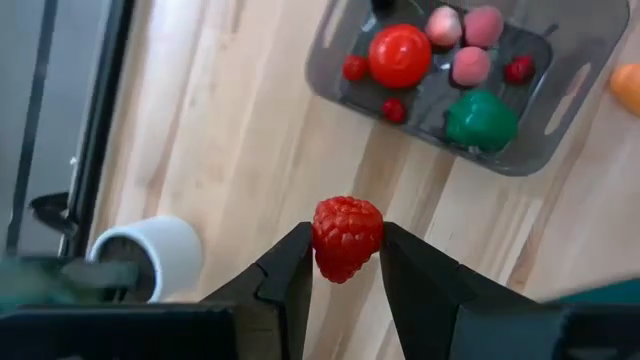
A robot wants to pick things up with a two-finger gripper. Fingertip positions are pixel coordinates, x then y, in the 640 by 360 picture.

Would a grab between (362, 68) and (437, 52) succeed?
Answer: Yes

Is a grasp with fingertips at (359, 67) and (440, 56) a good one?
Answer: Yes

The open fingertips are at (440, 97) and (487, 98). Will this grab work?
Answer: No

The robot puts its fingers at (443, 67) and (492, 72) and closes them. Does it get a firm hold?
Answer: Yes

